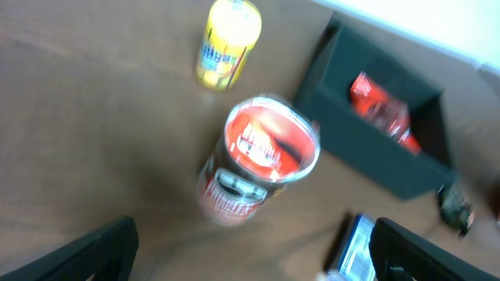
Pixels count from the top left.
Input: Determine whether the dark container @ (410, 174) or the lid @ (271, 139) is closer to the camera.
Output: lid
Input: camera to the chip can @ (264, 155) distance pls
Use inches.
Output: 6.9
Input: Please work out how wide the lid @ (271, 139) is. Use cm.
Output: 6.9
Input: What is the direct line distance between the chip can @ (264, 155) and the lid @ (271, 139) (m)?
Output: 0.027
